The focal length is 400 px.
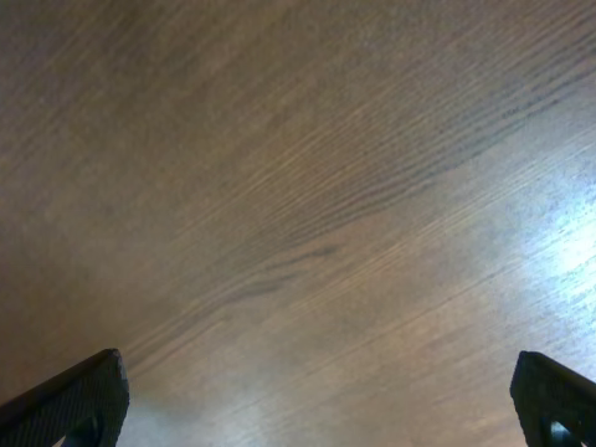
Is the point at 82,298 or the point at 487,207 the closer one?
the point at 487,207

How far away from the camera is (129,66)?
0.25m

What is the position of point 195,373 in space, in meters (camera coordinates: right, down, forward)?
(-0.081, 0.119, 0.326)

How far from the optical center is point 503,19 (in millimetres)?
210

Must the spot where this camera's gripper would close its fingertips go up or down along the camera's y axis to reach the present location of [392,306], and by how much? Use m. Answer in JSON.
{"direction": "down", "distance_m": 0.024}

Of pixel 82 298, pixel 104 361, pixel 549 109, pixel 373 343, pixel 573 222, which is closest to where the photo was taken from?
pixel 104 361

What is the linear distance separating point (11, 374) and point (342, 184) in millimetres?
325

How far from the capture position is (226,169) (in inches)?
10.34

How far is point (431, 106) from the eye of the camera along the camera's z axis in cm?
23.1

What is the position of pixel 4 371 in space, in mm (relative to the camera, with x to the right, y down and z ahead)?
(-247, 126, 355)

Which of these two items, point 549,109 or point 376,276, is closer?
point 549,109

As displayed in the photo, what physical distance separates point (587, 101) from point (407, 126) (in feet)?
0.33

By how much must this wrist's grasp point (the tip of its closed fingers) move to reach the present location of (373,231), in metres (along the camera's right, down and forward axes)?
(0.044, -0.029, 0.168)

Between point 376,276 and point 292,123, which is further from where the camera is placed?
point 376,276

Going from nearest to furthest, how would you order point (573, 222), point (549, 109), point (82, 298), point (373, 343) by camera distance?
point (549, 109) < point (573, 222) < point (373, 343) < point (82, 298)

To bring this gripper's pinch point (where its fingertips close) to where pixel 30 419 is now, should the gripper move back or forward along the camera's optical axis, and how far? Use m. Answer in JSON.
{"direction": "back", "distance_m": 0.028}

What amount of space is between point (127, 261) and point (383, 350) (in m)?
0.20

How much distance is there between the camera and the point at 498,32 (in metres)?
0.21

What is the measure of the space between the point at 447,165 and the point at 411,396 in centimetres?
18.1

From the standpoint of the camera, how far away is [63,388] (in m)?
0.07

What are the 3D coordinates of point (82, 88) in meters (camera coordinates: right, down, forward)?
(-0.133, -0.084, 0.258)

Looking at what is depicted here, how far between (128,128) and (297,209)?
0.12 meters

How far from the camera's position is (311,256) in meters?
0.28

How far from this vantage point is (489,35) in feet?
0.70

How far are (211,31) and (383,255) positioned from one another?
0.568 ft

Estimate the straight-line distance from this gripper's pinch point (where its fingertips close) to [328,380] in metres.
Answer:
0.23

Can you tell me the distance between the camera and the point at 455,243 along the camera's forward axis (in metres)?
0.26
